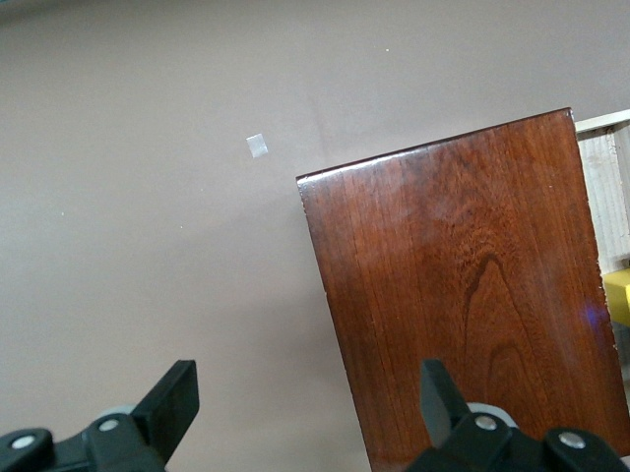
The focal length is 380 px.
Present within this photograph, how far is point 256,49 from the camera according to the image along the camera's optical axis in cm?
54.1

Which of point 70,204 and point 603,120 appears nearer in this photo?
point 603,120

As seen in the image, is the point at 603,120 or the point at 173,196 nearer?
the point at 603,120

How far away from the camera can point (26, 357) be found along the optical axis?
59.7 centimetres

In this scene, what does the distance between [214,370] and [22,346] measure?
0.31m

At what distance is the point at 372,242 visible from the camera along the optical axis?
0.35 meters

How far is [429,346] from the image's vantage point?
36.4cm

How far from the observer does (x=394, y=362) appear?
366mm

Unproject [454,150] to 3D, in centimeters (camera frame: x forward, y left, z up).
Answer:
(34.5, -12.4, 8.1)

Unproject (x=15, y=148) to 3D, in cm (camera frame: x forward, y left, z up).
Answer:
(56.4, 45.2, 13.7)

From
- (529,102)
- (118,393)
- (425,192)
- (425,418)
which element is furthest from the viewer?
(118,393)

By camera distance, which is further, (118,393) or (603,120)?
(118,393)

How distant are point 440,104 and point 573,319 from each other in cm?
33.2

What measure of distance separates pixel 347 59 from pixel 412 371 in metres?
0.42

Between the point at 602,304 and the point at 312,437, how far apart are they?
1.458ft

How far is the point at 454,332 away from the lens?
0.36m

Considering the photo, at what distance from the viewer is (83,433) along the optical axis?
10.6cm

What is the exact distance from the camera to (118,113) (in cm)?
55.5

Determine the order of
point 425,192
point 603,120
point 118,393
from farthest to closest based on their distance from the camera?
point 118,393
point 603,120
point 425,192

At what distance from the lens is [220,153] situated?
0.56 metres

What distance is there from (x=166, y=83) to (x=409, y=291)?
454mm

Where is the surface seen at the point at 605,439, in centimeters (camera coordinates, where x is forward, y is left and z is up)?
(36.8, -27.9, -19.3)

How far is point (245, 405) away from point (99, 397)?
0.23m
